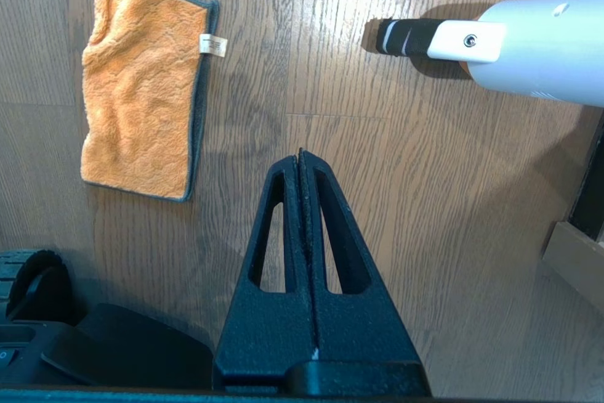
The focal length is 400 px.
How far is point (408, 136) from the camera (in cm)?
47.8
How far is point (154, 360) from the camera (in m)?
0.484
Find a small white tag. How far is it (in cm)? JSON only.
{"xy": [211, 43], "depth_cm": 43.4}
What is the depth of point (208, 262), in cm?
54.4
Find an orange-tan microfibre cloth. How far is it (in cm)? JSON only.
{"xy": [145, 65], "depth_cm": 44.5}
